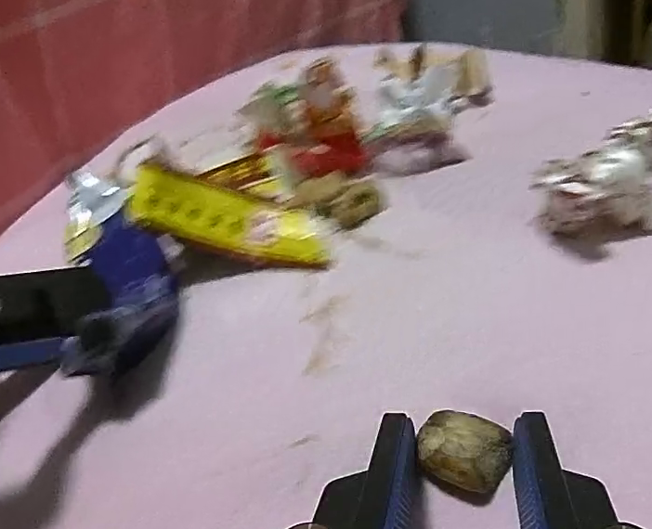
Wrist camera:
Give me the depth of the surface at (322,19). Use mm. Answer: 576 millimeters.
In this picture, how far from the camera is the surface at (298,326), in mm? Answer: 161 millimeters.
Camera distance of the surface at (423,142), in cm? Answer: 23.4 centimeters.
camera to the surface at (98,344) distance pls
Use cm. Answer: 13.9 centimeters.
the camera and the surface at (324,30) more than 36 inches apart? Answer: No.
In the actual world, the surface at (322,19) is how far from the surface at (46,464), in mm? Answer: 540 millimeters.
